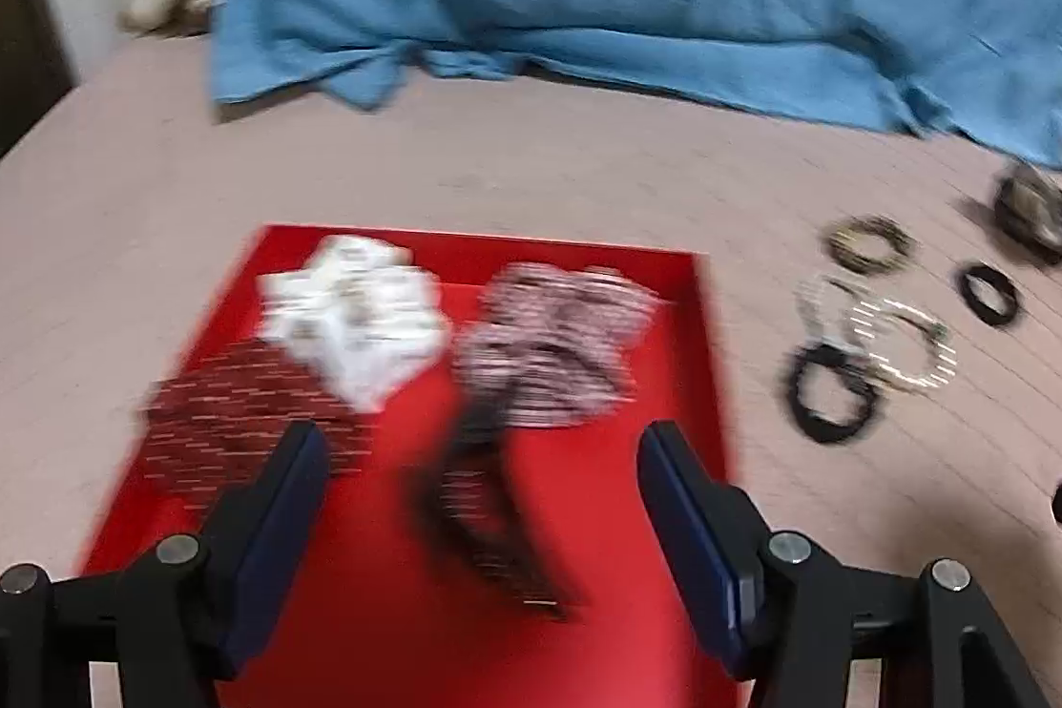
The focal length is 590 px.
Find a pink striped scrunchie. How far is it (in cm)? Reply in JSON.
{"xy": [551, 330], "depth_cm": 25.3}
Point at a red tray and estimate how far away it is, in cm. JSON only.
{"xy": [393, 654], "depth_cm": 17.6}
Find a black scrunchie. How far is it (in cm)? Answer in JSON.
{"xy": [827, 356], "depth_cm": 26.6}
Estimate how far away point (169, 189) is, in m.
0.408
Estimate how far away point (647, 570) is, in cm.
19.6
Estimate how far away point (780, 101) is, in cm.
46.1
